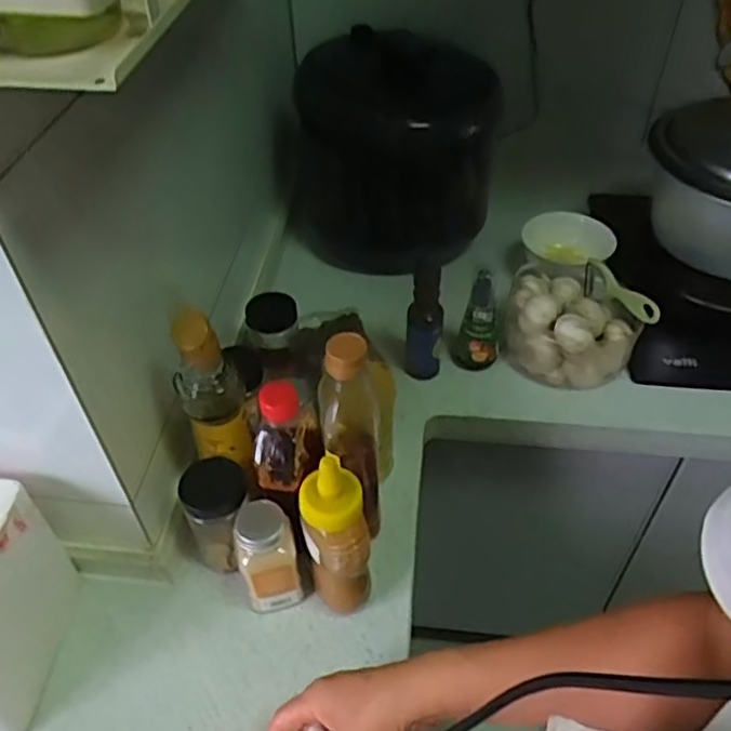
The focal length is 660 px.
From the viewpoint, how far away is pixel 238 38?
84.1 centimetres

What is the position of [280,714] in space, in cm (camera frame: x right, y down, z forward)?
(-6.3, 25.8, 48.8)

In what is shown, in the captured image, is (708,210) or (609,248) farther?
(609,248)

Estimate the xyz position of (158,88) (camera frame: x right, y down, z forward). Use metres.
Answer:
(-0.274, -0.367, 0.873)

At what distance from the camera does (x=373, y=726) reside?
44.3 centimetres

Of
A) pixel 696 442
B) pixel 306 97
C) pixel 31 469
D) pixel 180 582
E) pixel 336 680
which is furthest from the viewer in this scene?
pixel 306 97

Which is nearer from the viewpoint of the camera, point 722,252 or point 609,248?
point 722,252

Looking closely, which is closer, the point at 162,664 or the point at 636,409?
the point at 162,664

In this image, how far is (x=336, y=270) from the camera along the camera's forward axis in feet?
3.254

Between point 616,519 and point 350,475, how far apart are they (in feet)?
1.792

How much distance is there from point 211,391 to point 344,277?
1.464ft

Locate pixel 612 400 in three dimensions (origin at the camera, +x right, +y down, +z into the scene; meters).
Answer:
(0.296, 0.042, 0.790)

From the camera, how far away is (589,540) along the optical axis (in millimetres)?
977

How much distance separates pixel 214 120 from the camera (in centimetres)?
90.8

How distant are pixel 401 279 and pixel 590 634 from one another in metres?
0.624

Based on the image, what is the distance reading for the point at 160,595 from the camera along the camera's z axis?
2.069 feet

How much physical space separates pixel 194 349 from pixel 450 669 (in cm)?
30.8

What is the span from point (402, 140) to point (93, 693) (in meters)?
0.696

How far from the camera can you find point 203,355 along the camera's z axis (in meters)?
0.541

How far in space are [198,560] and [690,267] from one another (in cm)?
72.8

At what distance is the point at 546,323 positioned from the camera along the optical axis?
77.7cm

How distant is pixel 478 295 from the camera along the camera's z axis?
776 mm

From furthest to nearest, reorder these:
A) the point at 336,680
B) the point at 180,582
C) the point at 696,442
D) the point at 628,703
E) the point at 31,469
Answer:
the point at 696,442 > the point at 180,582 > the point at 31,469 > the point at 336,680 > the point at 628,703
